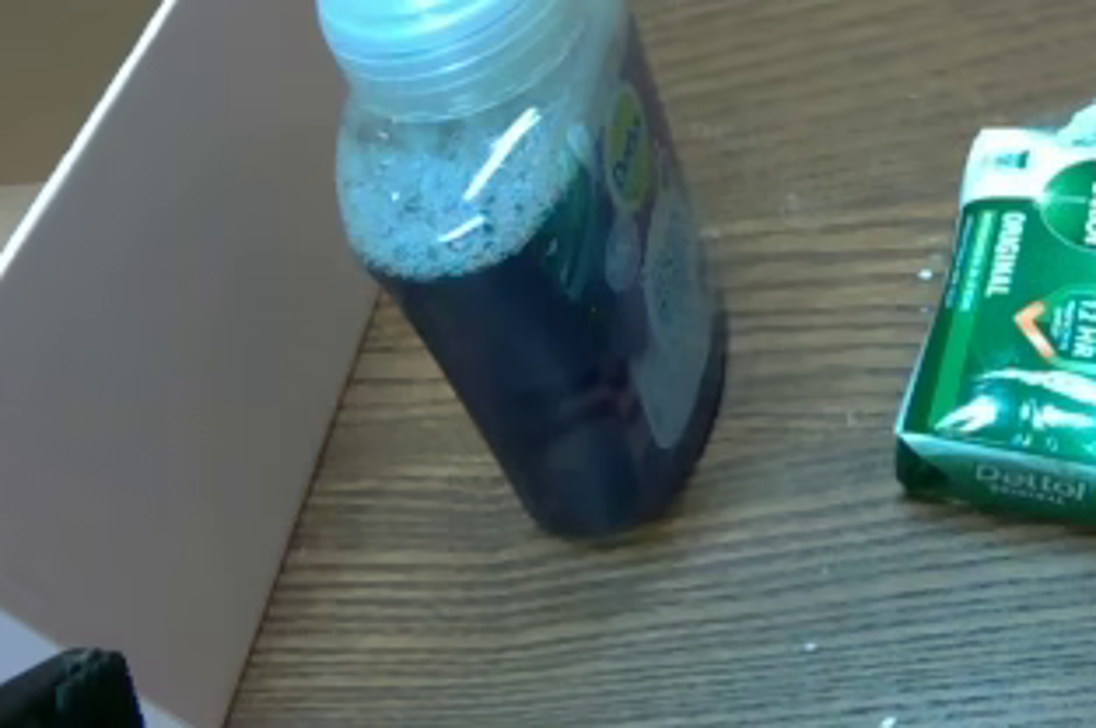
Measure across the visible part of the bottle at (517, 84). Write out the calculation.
Real size ≈ 5.2 cm
Endpoints: (338, 141), (631, 48)
Apparent size = √((631 - 338)² + (141 - 48)²) = 307 px
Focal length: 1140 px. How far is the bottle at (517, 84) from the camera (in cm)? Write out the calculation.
Depth = focal length × real size / apparent size = 1140 × 5.2 / 307 = 19.3 cm
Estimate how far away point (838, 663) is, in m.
0.220
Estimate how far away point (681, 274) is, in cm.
22.9
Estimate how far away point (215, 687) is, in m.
0.243
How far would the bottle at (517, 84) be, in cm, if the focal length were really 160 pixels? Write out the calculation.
Depth = focal length × real size / apparent size = 160 × 5.2 / 307 = 2.7 cm
